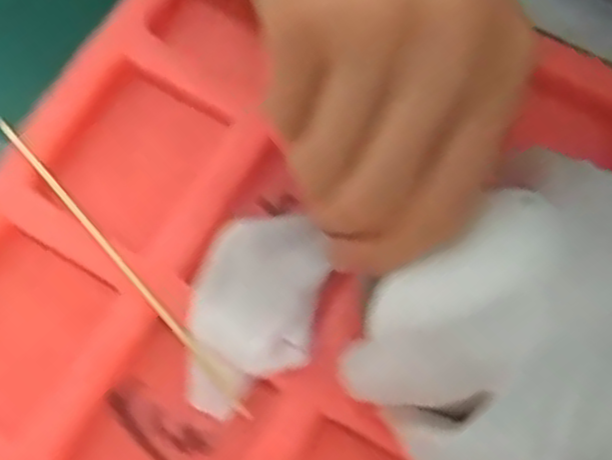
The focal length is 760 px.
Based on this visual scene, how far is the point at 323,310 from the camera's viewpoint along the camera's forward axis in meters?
0.279

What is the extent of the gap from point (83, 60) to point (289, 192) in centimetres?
9.8

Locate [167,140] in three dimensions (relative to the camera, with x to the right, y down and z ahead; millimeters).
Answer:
(-54, -35, 295)

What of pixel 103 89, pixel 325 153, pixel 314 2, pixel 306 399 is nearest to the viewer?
pixel 314 2

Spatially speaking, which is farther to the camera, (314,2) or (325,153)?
(325,153)

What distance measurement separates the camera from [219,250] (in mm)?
281

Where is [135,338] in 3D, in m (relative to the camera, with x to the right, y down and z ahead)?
(-0.062, 0.040, 0.275)

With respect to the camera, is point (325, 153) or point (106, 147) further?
point (106, 147)

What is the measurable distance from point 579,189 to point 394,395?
0.085 metres

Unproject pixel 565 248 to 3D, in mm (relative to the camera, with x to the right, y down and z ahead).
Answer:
(72, 5, 214)

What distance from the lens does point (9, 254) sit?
0.279 m

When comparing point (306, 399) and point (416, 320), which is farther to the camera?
point (306, 399)

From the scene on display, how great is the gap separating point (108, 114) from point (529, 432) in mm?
194

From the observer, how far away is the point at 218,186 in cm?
28.8

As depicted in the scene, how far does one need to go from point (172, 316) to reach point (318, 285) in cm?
5.5

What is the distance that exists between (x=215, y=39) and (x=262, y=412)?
151 mm

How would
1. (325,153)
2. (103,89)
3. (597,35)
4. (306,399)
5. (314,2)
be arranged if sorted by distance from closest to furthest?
(314,2)
(325,153)
(306,399)
(103,89)
(597,35)

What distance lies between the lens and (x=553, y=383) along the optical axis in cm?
19.6

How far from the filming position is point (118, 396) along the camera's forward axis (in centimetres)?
27.5

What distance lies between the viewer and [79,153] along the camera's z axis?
292 millimetres

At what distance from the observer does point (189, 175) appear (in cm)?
29.0

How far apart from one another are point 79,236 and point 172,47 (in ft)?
0.283

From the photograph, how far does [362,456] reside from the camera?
26.2 centimetres
